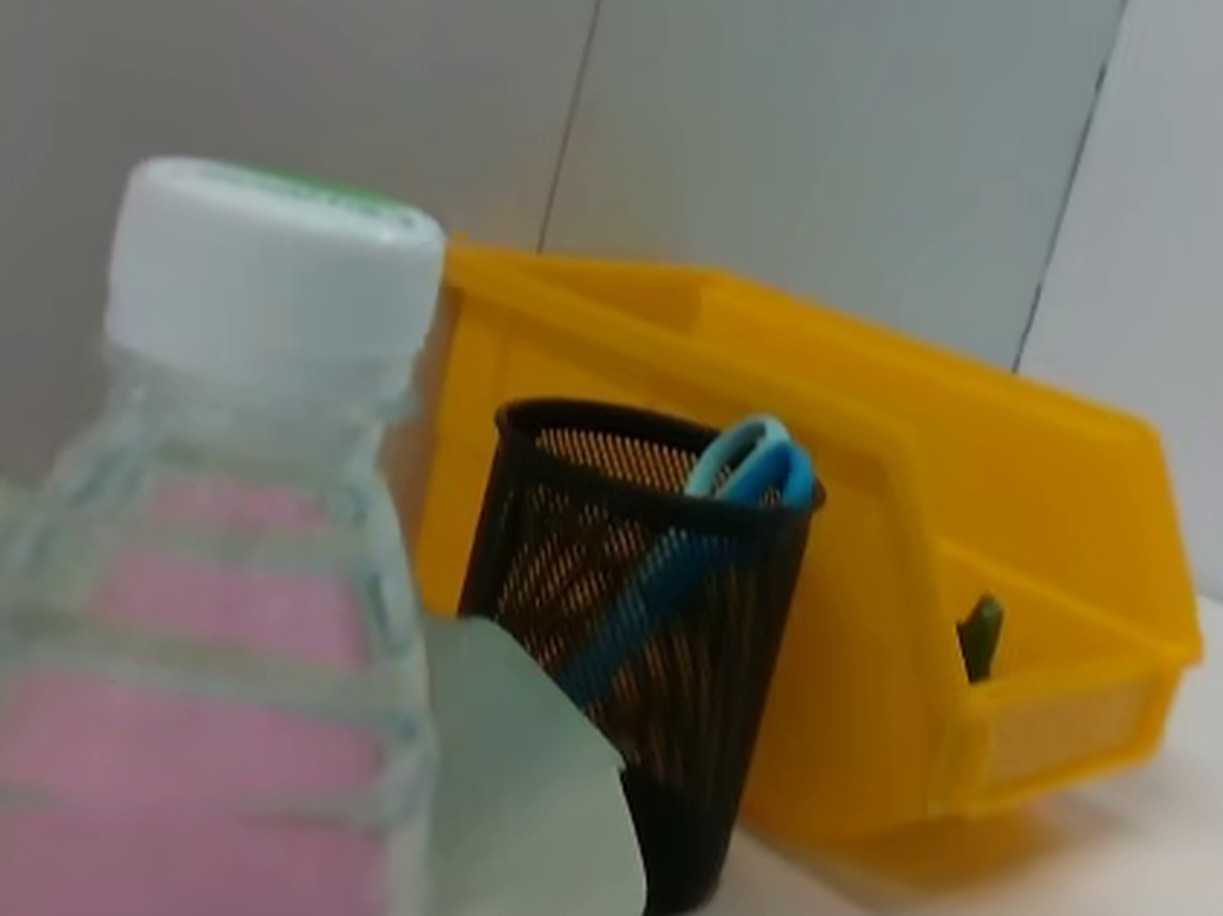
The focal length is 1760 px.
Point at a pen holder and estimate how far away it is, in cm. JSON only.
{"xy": [644, 592], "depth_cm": 40.0}
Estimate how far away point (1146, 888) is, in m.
0.510
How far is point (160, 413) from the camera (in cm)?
16.4
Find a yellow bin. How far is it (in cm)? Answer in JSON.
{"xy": [972, 476], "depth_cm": 57.9}
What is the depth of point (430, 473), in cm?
58.1
